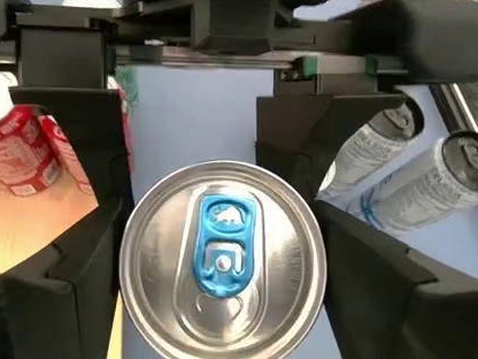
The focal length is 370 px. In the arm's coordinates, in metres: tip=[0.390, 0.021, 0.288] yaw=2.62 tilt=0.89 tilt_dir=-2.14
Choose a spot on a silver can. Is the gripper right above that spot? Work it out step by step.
Silver can: at (383, 138)
Spot straight below the gripper: (222, 215)
Error right in the image ≈ 0.151 m
Error up in the image ≈ 0.117 m
Image right, in the arm's axes = (cos(yaw), sin(yaw)) = (cos(2.62), sin(2.62)) = (-0.867, 0.498)
Image up, in the arm's axes = (-sin(yaw), cos(yaw)) = (-0.498, -0.867)
Move = error right × image right + error up × image up = 0.151 × (-0.867, 0.498) + 0.117 × (-0.498, -0.867) = (-0.189, -0.026) m
Target = tip + move = (0.390, 0.021) + (-0.189, -0.026) = (0.201, -0.005) m
Distance to move = √((-0.189)² + (-0.026)²) = 0.191 m
Lined up (within 0.02 m)? 0.191 ≥ 0.02, so no
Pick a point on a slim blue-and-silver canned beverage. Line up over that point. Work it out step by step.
Slim blue-and-silver canned beverage: at (457, 175)
Spot straight below the gripper: (222, 215)
Error right in the image ≈ 0.204 m
Error up in the image ≈ 0.088 m
Image right, in the arm's axes = (cos(yaw), sin(yaw)) = (cos(2.62), sin(2.62)) = (-0.867, 0.498)
Image up, in the arm's axes = (-sin(yaw), cos(yaw)) = (-0.498, -0.867)
Move = error right × image right + error up × image up = 0.204 × (-0.867, 0.498) + 0.088 × (-0.498, -0.867) = (-0.221, 0.025) m
Target = tip + move = (0.390, 0.021) + (-0.221, 0.025) = (0.169, 0.046) m
Distance to move = √((-0.221)² + 0.025²) = 0.222 m
Lined up before the move (within 0.02 m)? 0.222 ≥ 0.02, so no
